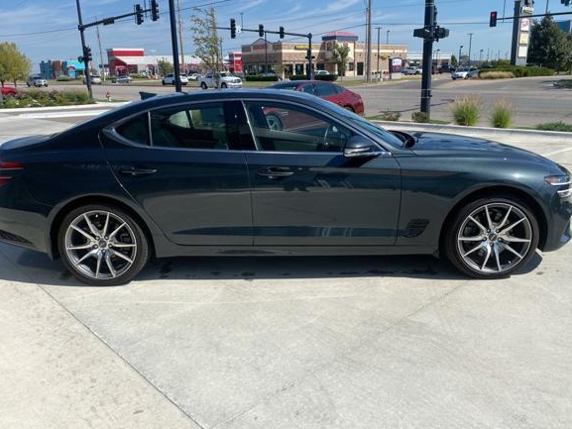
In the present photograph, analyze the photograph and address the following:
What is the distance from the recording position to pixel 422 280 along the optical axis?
405 centimetres

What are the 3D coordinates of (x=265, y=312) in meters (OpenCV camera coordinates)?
(-0.15, 0.72, 3.59)

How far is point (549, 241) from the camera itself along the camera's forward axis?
399cm

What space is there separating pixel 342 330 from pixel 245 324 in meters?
0.68

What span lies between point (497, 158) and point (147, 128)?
2840 mm

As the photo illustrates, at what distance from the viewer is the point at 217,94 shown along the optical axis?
4.00m

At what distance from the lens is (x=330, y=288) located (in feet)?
12.9

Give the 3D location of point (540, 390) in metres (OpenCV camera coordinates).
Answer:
(1.40, 0.97, 2.69)

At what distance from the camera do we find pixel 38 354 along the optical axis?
3123 millimetres

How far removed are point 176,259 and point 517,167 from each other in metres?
3.12

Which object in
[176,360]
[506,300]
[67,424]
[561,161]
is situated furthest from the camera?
[561,161]

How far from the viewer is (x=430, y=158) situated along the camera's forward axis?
12.7 ft

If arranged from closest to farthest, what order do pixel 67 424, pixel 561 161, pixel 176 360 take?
pixel 67 424 → pixel 176 360 → pixel 561 161

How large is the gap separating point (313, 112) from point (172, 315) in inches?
75.1

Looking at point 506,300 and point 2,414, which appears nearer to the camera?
point 2,414

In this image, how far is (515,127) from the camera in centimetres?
1427

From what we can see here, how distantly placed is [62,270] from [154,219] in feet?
3.97

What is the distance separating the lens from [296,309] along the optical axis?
3.62 m

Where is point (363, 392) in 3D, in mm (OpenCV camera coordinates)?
(426, 983, 2693)

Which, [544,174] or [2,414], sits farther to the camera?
[544,174]

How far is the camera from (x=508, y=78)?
59.7 m

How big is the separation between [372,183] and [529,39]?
88.7 m

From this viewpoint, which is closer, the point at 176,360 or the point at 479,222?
the point at 176,360
